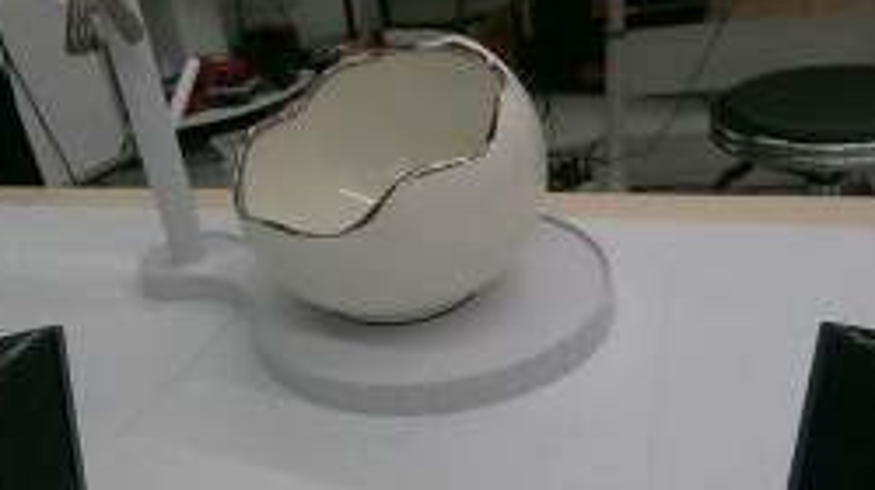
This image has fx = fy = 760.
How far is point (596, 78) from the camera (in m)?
2.718
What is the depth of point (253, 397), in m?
0.325
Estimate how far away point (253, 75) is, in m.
2.992
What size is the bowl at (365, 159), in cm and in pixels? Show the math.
Physical size ≈ 12.3 cm
Edge pixels: (276, 278), (522, 88)
Size in the image = √((522 - 276)² + (278 - 88)²) = 311 px
